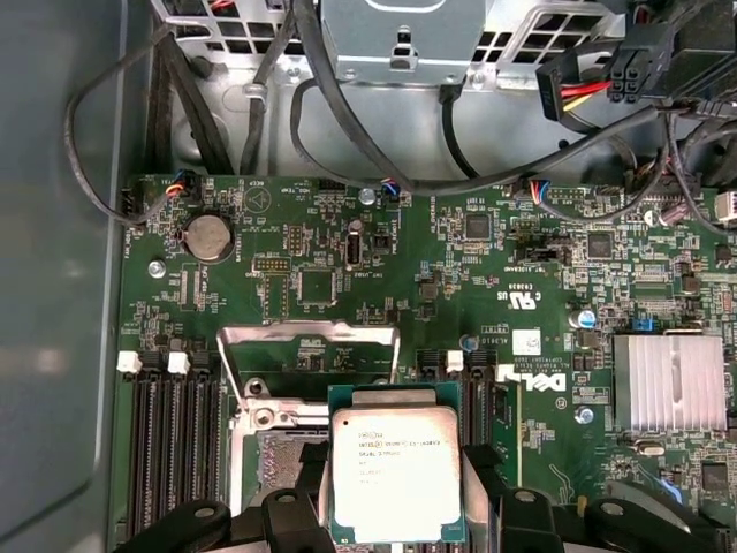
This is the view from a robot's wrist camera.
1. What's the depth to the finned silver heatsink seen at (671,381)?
About 200 mm.
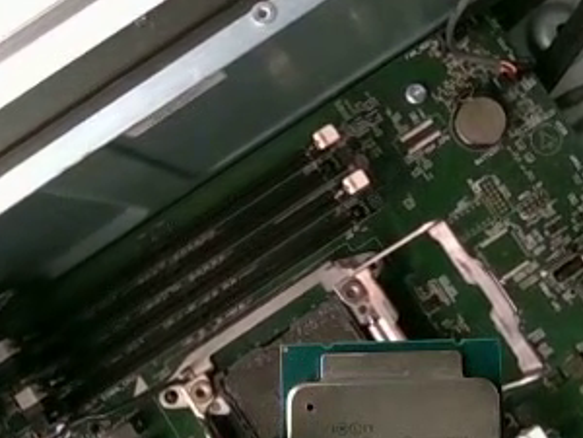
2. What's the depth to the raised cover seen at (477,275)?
About 299 mm.
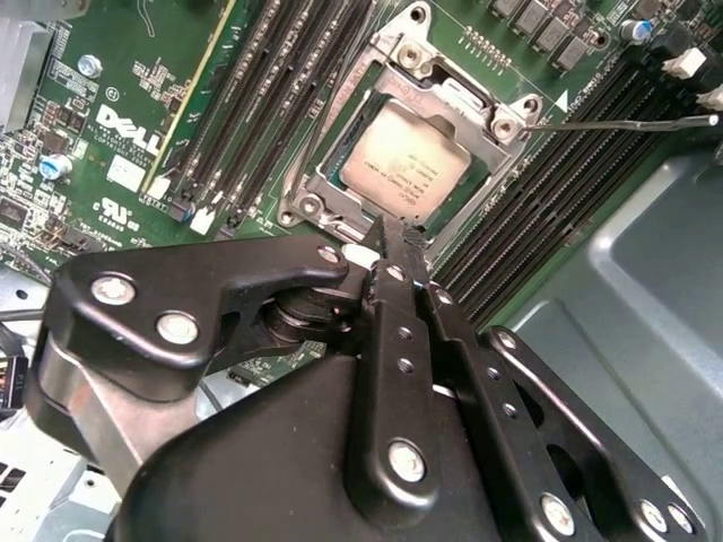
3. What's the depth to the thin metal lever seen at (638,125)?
About 129 mm.
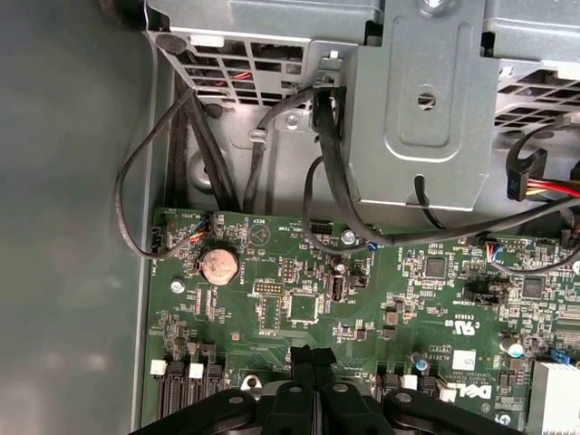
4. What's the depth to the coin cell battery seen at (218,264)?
About 198 mm.
